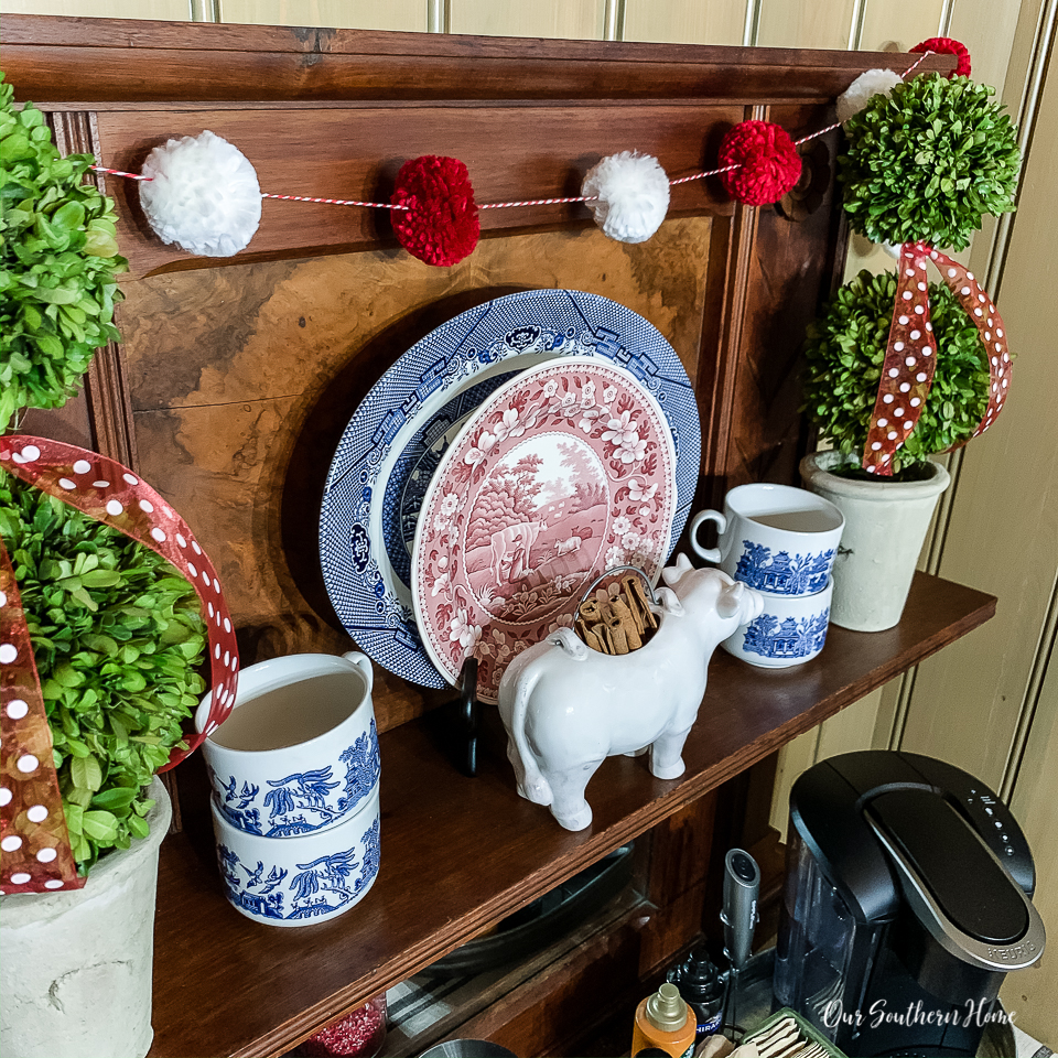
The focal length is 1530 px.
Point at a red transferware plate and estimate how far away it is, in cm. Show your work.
Location: (540, 513)
Opposite edges: (434, 661), (633, 377)
Span in pixels = sqrt((633 - 434)^2 + (661 - 377)^2) = 347 px
True span: about 24.4 cm
Depth = focal length * true span / span in pixels = 1530 * 24.4 / 347 = 107.6 cm
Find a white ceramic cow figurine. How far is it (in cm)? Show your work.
Location: (616, 693)
Opposite edges: (517, 777), (748, 587)
Span in pixels = sqrt((748 - 517)^2 + (777 - 587)^2) = 299 px
True span: about 19.8 cm
Depth = focal length * true span / span in pixels = 1530 * 19.8 / 299 = 101.3 cm
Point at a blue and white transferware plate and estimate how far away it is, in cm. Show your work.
Location: (432, 425)
Opposite edges: (323, 574), (624, 306)
Span in pixels = sqrt((624 - 323)^2 + (574 - 306)^2) = 403 px
True span: about 26.8 cm
Depth = focal length * true span / span in pixels = 1530 * 26.8 / 403 = 101.7 cm
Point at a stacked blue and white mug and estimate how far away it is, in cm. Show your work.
Location: (297, 788)
Opposite edges: (290, 925), (303, 654)
Span in pixels = sqrt((303 - 290)^2 + (925 - 654)^2) = 271 px
True span: about 16.8 cm
Depth = focal length * true span / span in pixels = 1530 * 16.8 / 271 = 94.8 cm
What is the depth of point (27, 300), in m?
0.73
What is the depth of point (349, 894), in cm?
96.7
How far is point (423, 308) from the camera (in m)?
1.03
